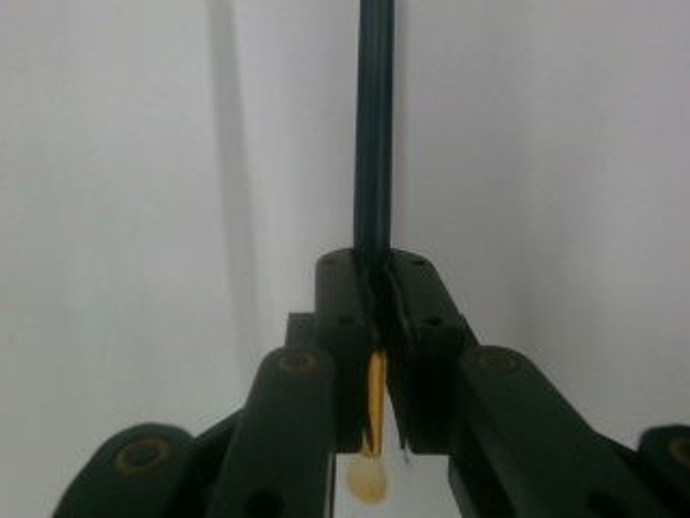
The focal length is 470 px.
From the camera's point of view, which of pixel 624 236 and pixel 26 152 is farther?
pixel 624 236

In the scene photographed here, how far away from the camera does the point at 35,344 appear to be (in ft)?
0.483

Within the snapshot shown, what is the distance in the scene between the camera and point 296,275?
0.505 feet

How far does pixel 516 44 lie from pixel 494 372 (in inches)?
4.82

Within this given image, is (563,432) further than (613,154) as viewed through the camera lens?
No

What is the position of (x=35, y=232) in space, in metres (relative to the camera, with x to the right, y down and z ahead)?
(-0.098, -0.008, 0.143)

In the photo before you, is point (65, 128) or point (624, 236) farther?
point (624, 236)

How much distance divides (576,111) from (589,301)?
2.56 inches

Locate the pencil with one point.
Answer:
(376,141)

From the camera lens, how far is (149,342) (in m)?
0.151

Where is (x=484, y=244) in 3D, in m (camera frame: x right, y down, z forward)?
(0.047, -0.005, 0.160)

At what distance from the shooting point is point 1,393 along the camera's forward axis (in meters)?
0.148

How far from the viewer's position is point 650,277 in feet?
0.551

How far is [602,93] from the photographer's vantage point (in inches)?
6.17

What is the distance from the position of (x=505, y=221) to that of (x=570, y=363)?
2.26 inches

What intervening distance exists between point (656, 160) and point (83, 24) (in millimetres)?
190

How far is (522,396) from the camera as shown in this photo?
0.065m

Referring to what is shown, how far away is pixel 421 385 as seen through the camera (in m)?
0.077
